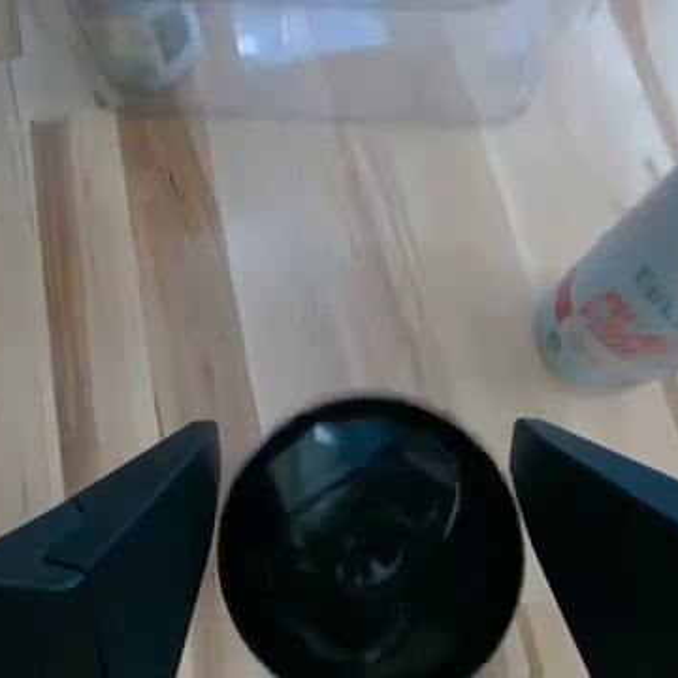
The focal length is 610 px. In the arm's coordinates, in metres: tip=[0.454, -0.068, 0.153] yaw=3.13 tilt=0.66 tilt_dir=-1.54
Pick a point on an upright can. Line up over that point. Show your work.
Upright can: at (373, 533)
Going straight down, the gripper lands at: (373, 445)
Error right in the picture ≈ 0.000 m
Error up in the picture ≈ -0.016 m
Picture right, in the arm's axes = (cos(yaw), sin(yaw)) = (cos(3.13), sin(3.13)) = (-1.000, 0.012)
Picture up, in the arm's axes = (-sin(yaw), cos(yaw)) = (-0.012, -1.000)
Move = error right · picture right + error up · picture up = 0.000 · (-1.000, 0.012) + (-0.016) · (-0.012, -1.000) = (0.000, 0.016) m
Goal = tip + move = (0.454, -0.068) + (0.000, 0.016) = (0.454, -0.052) m
Distance to move = √(0.000² + 0.016²) = 0.016 m
Already lined up (within 0.02 m)? 0.016 < 0.02, so yes
